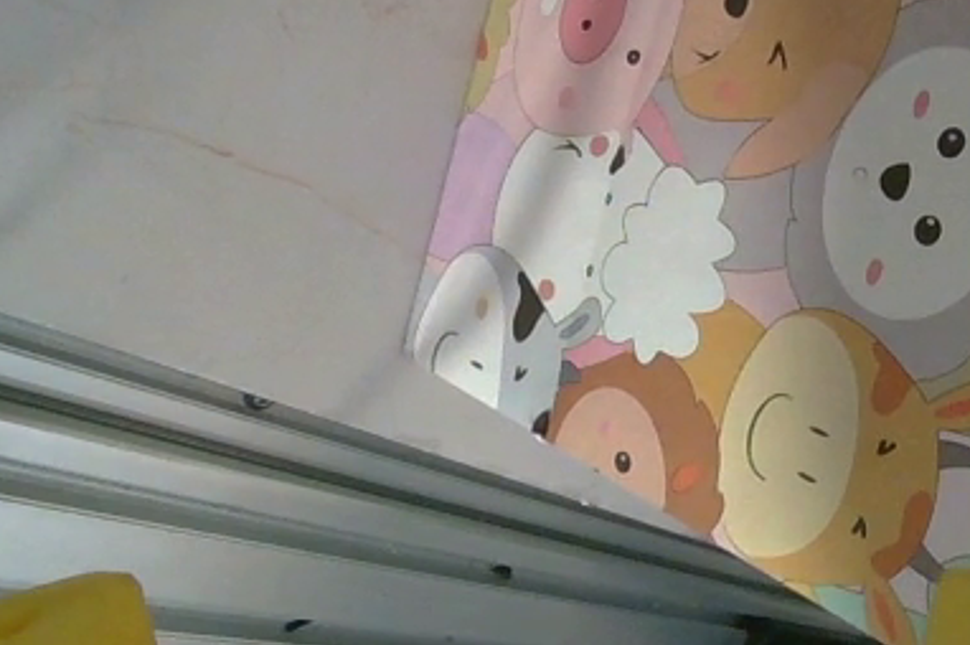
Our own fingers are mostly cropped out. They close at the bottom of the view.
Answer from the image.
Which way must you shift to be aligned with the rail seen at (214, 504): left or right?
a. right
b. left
b

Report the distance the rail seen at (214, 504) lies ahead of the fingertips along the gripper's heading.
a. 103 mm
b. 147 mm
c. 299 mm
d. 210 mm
b

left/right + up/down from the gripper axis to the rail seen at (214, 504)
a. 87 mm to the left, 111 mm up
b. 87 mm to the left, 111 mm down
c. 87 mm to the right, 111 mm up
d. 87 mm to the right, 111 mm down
b

